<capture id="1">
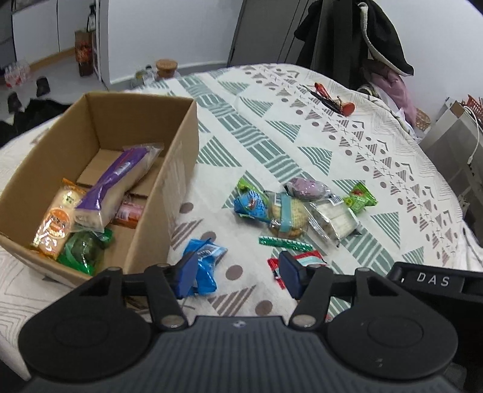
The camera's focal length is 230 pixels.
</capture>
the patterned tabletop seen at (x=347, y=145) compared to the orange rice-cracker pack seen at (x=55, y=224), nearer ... the orange rice-cracker pack
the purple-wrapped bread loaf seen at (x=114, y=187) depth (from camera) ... 7.8 inches
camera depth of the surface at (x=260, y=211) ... 9.9 inches
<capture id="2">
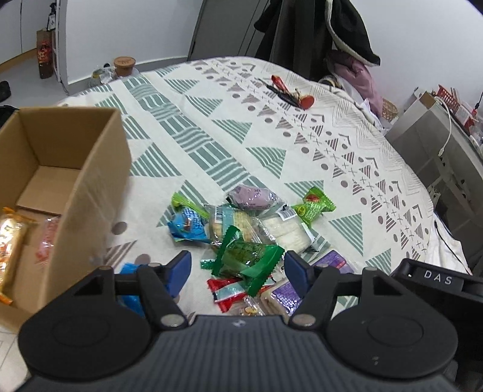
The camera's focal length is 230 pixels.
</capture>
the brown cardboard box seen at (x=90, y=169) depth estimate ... 5.5 inches
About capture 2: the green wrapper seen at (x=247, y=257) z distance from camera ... 7.5 inches
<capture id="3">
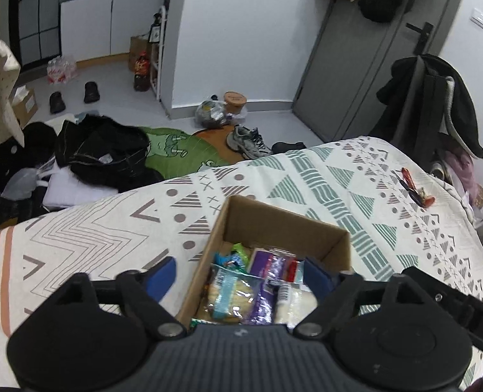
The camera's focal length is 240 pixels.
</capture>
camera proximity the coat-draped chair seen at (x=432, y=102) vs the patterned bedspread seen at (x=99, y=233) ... the patterned bedspread
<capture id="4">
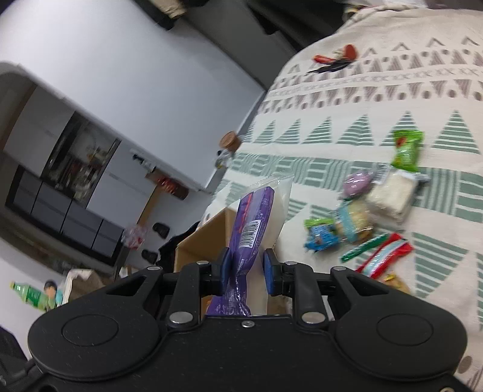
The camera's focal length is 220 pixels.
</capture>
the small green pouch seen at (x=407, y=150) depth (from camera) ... 8.5 inches
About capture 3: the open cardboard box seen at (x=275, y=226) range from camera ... 11.4 inches
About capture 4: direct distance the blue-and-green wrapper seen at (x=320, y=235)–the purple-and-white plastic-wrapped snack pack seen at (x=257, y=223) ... 6.4 inches
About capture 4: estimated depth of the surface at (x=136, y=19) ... 39.4 inches
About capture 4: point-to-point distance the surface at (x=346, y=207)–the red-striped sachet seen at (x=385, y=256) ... 3.4 inches
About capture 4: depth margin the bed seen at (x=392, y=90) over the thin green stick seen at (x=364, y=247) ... 2.4 inches
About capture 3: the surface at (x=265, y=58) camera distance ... 50.5 inches
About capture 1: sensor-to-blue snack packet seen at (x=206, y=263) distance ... 7.8 inches
